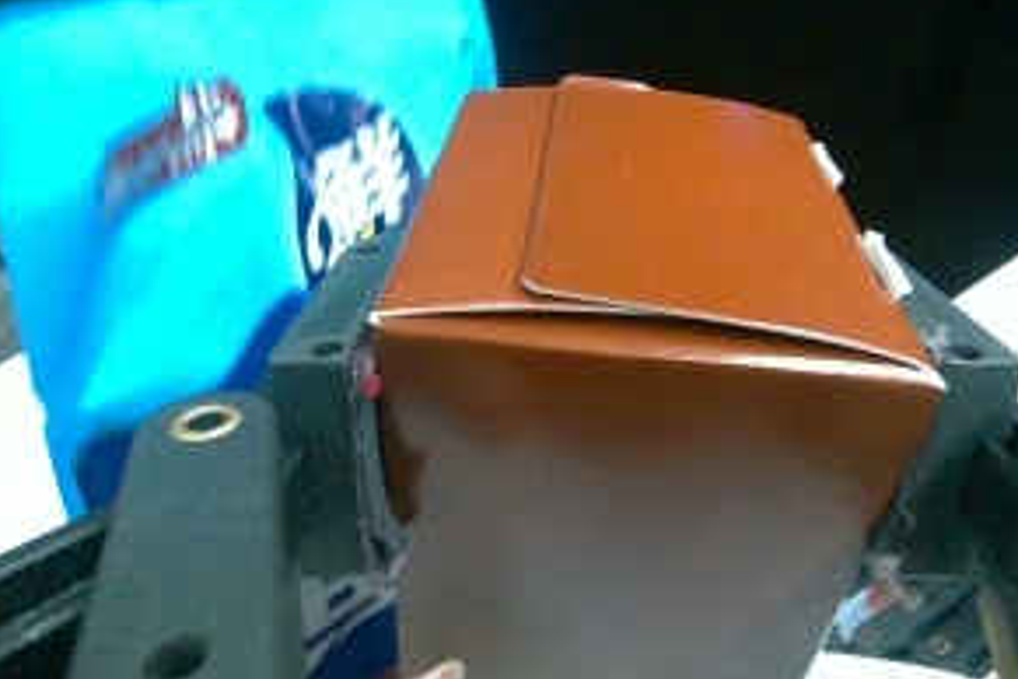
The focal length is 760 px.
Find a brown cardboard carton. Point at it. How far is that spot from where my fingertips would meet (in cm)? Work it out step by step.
Where the fingertips would meet: pixel (603, 313), depth ≈ 11.4 cm
Brown cardboard carton: pixel (666, 383), depth ≈ 7.2 cm
Forward = object depth - fingertip depth = 7.2 - 11.4 = -4.2 cm
Right of the fingertips ≈ 0.2 cm
Down from the fingertips ≈ 0.4 cm
Total distance = sqrt(forward^2 + right^2 + down^2) = sqrt((-4.2)^2 + 0.2^2 + 0.4^2) = 4.2 cm
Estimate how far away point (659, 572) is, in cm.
8.5
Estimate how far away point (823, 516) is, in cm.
8.0
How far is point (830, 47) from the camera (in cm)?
98.8
